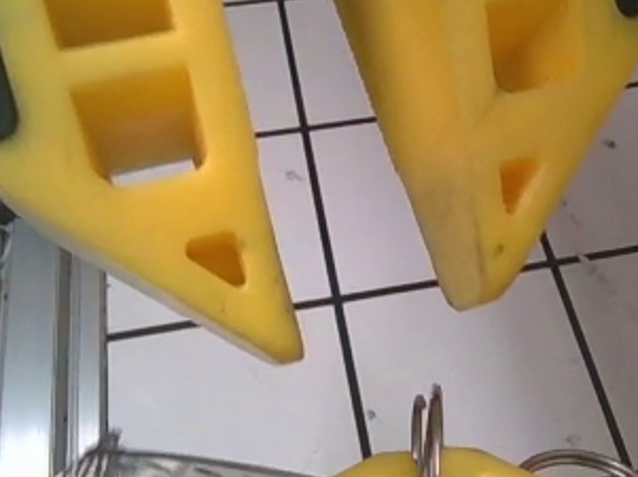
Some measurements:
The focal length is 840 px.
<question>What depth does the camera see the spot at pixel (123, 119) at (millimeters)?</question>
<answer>84 millimeters</answer>
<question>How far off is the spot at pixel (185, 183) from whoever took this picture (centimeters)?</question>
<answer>8.0 centimeters</answer>
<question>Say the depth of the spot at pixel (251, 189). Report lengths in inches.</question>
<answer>3.2 inches</answer>
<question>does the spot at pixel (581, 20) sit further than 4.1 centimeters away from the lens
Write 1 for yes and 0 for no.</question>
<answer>1</answer>
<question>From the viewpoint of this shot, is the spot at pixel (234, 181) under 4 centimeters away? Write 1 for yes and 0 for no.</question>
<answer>0</answer>
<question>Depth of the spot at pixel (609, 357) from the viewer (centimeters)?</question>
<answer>35.0 centimeters</answer>
